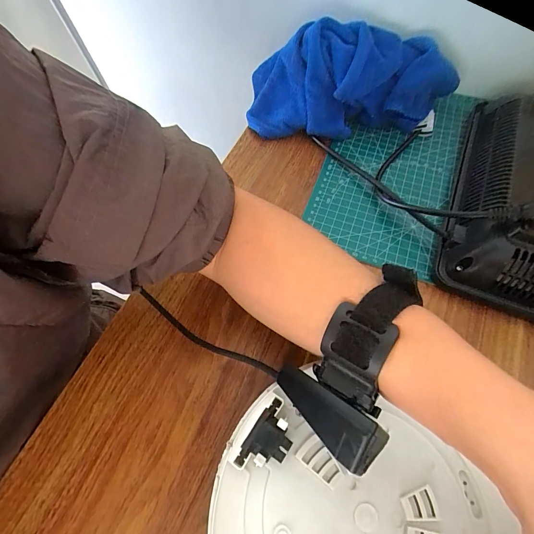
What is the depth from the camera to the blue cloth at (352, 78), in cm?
37.1
